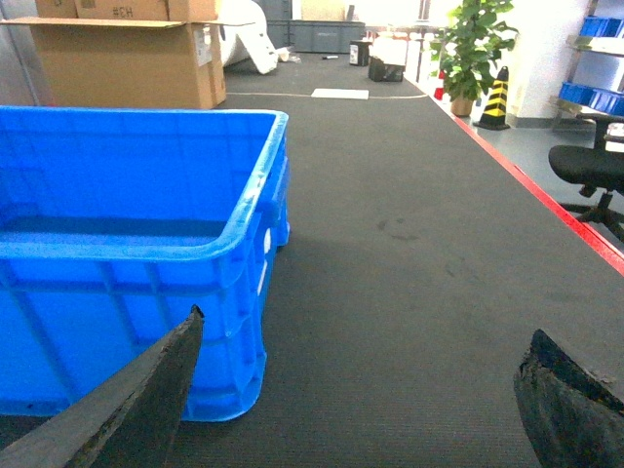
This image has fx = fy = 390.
**Question:** How far away from the viewer does the spot at pixel (311, 301) sit? In cm, please. Leave out the unit.
**Answer:** 46.0

**Question:** Please verify whether the lens is less than 50 cm from the spot at pixel (356, 417).
**Answer:** yes

**Question:** Tell me the distance from the camera to the spot at pixel (262, 49). In cm, please. Leave out the unit.
**Answer:** 181.8

**Question:** So how far away from us is the spot at pixel (274, 289) in this picture? In cm, please. Leave out the unit.
**Answer:** 48.1

**Question:** Where along the depth axis is the spot at pixel (28, 138), counting from the camera? In cm, please. Leave out the unit.
**Answer:** 51.7

